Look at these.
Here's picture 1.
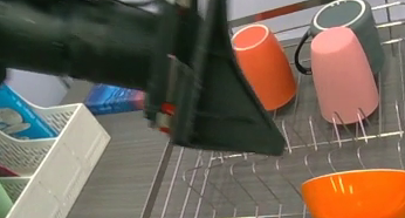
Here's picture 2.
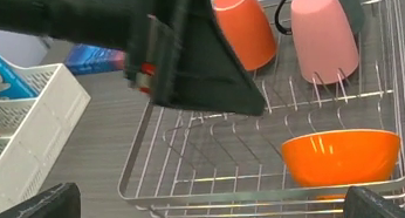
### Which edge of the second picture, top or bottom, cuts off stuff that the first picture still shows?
top

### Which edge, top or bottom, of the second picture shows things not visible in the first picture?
bottom

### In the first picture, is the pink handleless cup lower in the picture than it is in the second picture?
yes

